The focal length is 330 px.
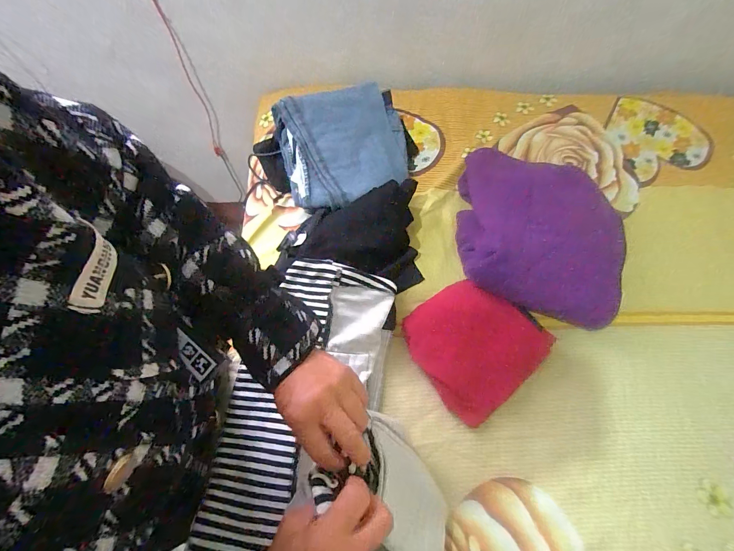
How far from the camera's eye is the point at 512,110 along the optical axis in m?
0.76

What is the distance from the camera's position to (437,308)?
0.56 meters

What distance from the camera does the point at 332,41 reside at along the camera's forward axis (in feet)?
2.43

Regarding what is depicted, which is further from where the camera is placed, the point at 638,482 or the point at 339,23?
the point at 339,23

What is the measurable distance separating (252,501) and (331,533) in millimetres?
263

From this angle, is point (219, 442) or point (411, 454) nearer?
point (411, 454)

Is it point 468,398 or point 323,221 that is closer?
point 468,398

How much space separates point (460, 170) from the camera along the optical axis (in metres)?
0.69

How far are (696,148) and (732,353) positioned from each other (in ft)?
1.52

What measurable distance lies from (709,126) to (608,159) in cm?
27.2

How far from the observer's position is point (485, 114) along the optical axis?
753 mm

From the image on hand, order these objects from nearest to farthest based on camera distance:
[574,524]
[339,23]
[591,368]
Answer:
[574,524], [591,368], [339,23]

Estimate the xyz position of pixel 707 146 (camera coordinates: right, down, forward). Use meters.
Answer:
(0.755, -0.286, 0.739)

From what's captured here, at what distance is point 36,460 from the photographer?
13.9 centimetres

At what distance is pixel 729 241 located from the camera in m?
0.65

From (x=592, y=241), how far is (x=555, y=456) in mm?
333

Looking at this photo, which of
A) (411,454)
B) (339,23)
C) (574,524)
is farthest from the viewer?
(339,23)

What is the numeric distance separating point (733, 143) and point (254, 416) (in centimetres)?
112.5

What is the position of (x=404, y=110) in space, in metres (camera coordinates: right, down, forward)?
(0.084, -0.374, 0.755)

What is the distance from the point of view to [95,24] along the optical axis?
2.197ft

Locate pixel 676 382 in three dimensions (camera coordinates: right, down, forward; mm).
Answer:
(495, 171, 535)

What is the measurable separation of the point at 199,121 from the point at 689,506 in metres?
1.23

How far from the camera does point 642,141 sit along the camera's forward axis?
28.96 inches
